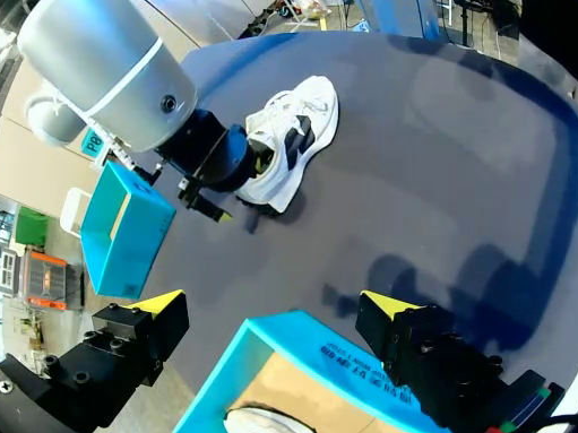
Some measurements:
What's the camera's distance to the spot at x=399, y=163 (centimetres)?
35.7 cm
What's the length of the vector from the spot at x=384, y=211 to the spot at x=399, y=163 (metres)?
0.087 m
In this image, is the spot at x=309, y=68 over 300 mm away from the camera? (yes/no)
yes
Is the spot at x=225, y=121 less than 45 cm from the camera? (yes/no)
no
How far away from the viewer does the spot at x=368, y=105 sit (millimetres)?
409 mm
